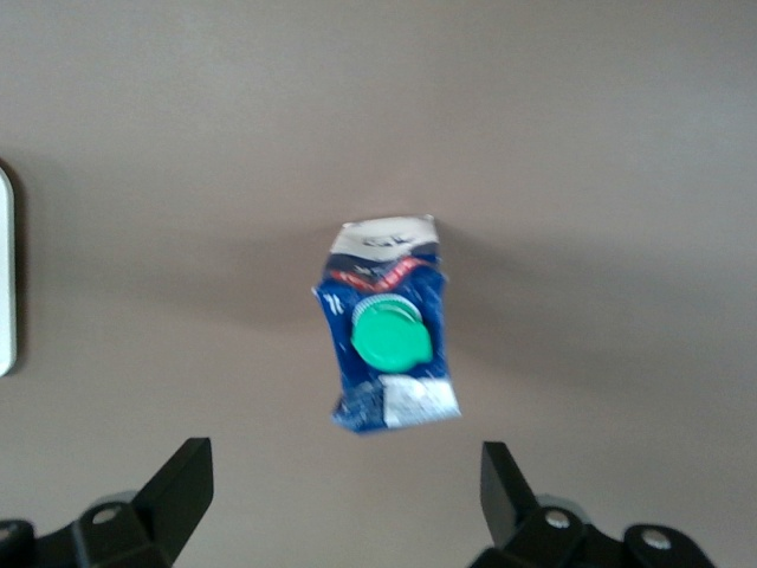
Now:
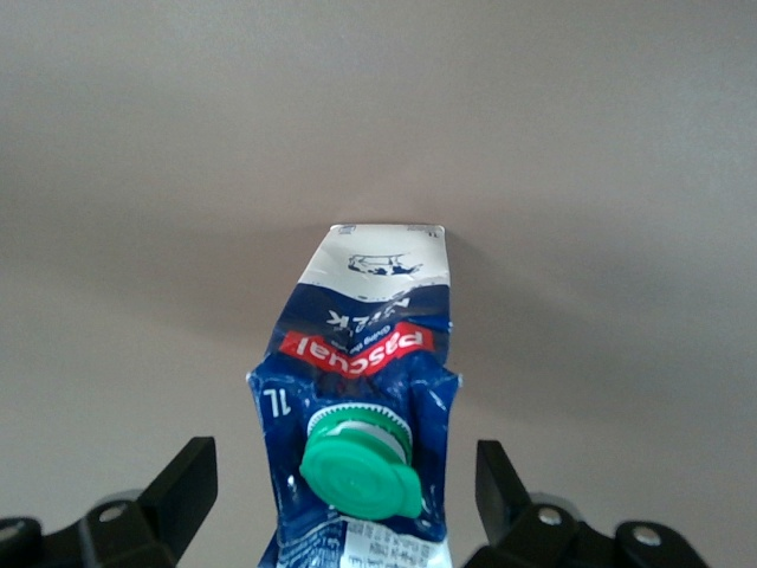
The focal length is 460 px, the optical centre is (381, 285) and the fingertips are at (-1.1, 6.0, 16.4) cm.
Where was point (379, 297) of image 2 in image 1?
[388, 258]
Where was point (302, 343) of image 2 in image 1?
[341, 274]
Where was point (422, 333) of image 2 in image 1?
[421, 260]
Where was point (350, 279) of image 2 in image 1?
[366, 250]
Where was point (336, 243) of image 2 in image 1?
[350, 232]
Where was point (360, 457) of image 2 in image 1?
[390, 322]
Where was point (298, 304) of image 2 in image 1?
[334, 262]
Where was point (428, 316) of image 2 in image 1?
[424, 255]
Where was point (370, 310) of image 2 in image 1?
[383, 264]
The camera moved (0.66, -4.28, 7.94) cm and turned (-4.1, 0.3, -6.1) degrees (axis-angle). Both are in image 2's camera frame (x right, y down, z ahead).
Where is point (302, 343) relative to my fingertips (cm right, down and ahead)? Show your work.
Match in image 1: (341, 274)
Lens distortion: small
Without the rotation = (341, 274) rotated by (4.1, -0.3, 6.1) degrees = (342, 237)
Parallax in y = 237 - 343 = -106 px
Pixels from centre = 237 - 285 = -48 px
Depth = (focal length * move down - pixels from centre * move ahead) / parallax = (460 * (-4.28) - (-48) * 7.94) / (-106) = (-1968.8 - (-381.12)) / (-106) = -1587.68 / (-106) = 15.0 cm
Right of the camera = (x - centre x) * depth / focal length = (302 - 381) * 15.0 / 460 = -2.6 cm
Down from the camera = (y - centre y) * depth / focal length = (343 - 285) * 15.0 / 460 = 1.9 cm
Offset = (right, down, depth) - fingertips = (-2.6, 1.9, 15.0) - (-1.1, 6.0, 16.4) = (-1.5, -4.1, -1.4) cm
Would the fingertips close on that exact spot? no
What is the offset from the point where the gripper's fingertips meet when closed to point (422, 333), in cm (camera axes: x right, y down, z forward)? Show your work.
Match in image 1: (421, 260)
Lens distortion: small
Without the rotation = (421, 260) rotated by (4.1, -0.3, 6.1) degrees = (423, 231)
Parallax in y = 231 - 333 = -102 px
Pixels from centre = 231 - 285 = -54 px
Depth = (focal length * move down - pixels from centre * move ahead) / parallax = (460 * (-4.28) - (-54) * 7.94) / (-102) = (-1968.8 - (-428.76)) / (-102) = -1540.04 / (-102) = 15.1 cm
Right of the camera = (x - centre x) * depth / focal length = (422 - 381) * 15.1 / 460 = 1.3 cm
Down from the camera = (y - centre y) * depth / focal length = (333 - 285) * 15.1 / 460 = 1.6 cm
Offset = (right, down, depth) - fingertips = (1.3, 1.6, 15.1) - (-1.1, 6.0, 16.4) = (2.4, -4.4, -1.3) cm
Would the fingertips close on that exact spot? no
